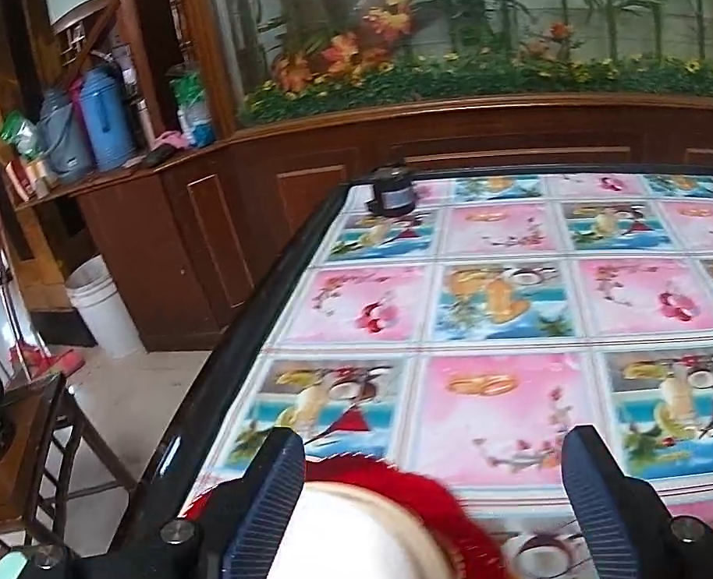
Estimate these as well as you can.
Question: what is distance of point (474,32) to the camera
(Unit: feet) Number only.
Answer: 4.0

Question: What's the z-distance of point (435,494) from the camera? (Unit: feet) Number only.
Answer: 0.8

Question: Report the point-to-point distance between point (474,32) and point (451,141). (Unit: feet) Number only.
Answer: 1.1

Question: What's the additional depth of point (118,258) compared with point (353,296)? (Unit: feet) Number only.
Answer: 3.7

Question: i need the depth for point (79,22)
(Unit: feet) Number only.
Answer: 14.3

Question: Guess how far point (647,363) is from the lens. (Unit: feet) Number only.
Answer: 1.1

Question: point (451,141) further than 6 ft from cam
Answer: Nope.

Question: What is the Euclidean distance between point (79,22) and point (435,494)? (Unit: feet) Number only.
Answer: 20.5

